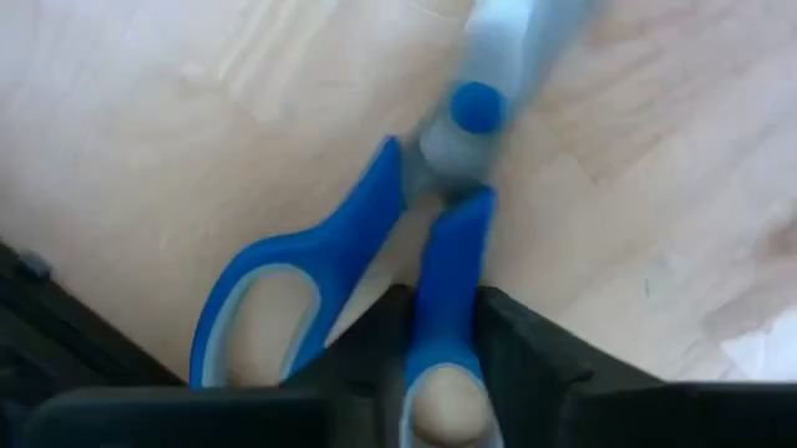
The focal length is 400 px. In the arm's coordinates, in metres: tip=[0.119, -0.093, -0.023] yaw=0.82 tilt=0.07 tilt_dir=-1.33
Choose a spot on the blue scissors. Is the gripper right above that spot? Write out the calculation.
Blue scissors: pixel (438, 163)
Where the gripper would land: (439, 298)
Offset right in the picture: about -0.002 m
Offset up in the picture: about 0.040 m
Picture right, in the arm's axes = (cos(yaw), sin(yaw)) = (cos(0.82), sin(0.82)) = (0.682, 0.731)
Picture up, in the arm's axes = (-sin(yaw), cos(yaw)) = (-0.731, 0.682)
Move = offset right * picture right + offset up * picture up = -0.002 * (0.682, 0.731) + 0.040 * (-0.731, 0.682) = (-0.031, 0.026) m
New position = tip + move = (0.119, -0.093) + (-0.031, 0.026) = (0.088, -0.067) m
Distance to move = sqrt((-0.031)^2 + 0.026^2) = 0.040 m
Lined up (within 0.02 m)? 0.040 >= 0.02, so no
